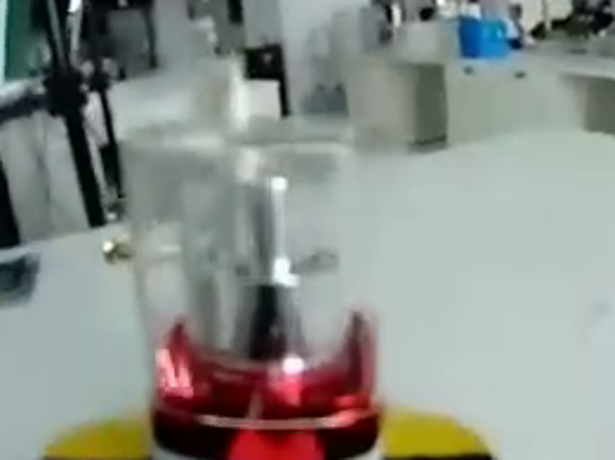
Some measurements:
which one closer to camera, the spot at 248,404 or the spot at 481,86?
The spot at 248,404.
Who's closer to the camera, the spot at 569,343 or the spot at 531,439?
The spot at 531,439.
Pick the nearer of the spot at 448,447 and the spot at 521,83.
The spot at 448,447.
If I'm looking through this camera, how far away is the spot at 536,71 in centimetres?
216.9 centimetres.
